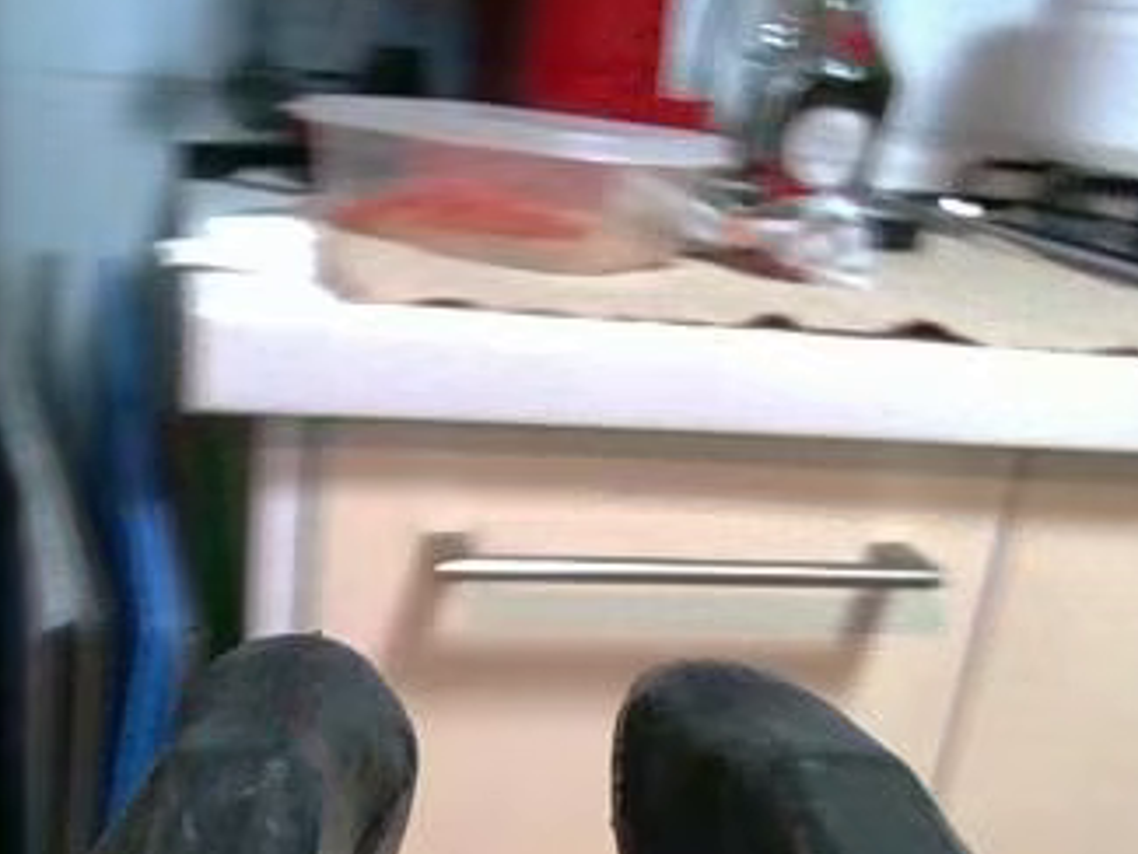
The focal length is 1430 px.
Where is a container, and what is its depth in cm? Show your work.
Location: (632, 204)
Edge pixels: (316, 160), (691, 211)
Span in pixels = √((691 − 316)² + (211 − 160)²) = 378 px
Real span ≈ 16.5 cm
Depth = focal length × real span / span in pixels = 1430 × 16.5 / 378 = 62.4 cm
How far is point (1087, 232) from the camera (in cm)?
83.6
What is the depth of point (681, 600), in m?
0.537
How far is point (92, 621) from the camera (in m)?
0.403
